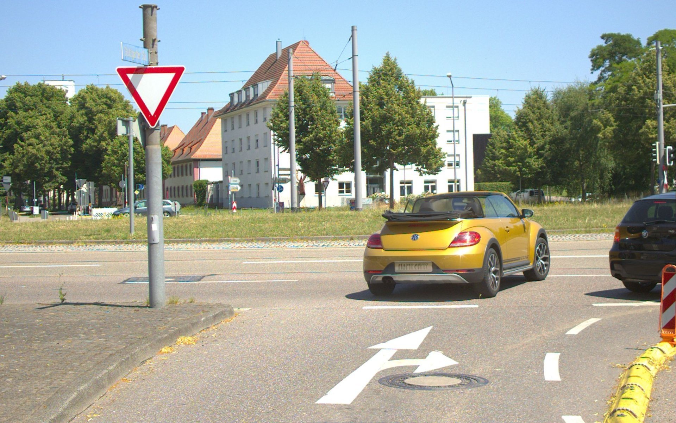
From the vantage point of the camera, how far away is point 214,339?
12378 millimetres

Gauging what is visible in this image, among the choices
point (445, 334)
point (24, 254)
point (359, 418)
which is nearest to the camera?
point (359, 418)

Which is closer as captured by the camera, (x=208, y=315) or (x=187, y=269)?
(x=208, y=315)

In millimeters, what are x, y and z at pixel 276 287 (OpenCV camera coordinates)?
(-920, 1225, 18614)

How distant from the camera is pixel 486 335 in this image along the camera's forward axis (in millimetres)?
12408

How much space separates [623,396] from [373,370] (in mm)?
2295

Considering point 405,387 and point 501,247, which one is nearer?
point 405,387

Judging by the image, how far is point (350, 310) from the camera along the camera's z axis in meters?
15.2

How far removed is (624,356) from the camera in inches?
424

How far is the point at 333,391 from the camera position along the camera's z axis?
9036mm

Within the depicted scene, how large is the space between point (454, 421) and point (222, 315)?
246 inches

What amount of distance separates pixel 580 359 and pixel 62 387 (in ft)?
15.1

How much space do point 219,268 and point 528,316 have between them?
30.7 ft

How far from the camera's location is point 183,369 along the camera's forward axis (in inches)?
404

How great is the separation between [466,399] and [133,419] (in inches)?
93.0

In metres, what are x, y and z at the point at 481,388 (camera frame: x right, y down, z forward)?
(1.10, 1.36, 9.11)

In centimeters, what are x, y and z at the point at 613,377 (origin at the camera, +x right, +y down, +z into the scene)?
(225, 137, 976)

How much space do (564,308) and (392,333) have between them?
3103mm

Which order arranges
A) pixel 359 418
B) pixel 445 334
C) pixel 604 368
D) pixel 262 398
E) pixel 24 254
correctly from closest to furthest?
pixel 359 418, pixel 262 398, pixel 604 368, pixel 445 334, pixel 24 254

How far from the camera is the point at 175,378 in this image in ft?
32.1

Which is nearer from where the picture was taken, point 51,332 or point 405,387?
point 405,387

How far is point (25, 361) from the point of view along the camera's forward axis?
1000 centimetres

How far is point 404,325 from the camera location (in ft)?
43.9
